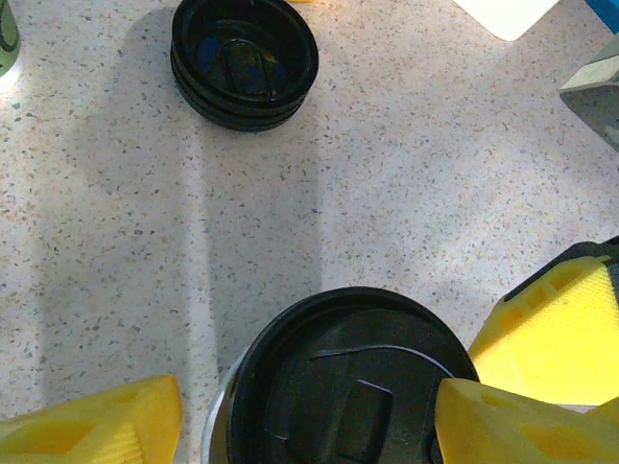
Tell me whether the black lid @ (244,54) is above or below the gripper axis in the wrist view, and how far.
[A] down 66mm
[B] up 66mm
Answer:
B
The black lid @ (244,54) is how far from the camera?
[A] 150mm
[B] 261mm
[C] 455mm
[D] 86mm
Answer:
B
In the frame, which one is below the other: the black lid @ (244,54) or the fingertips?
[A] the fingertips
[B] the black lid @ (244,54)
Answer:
A
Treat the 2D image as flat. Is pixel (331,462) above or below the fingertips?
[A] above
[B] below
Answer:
B
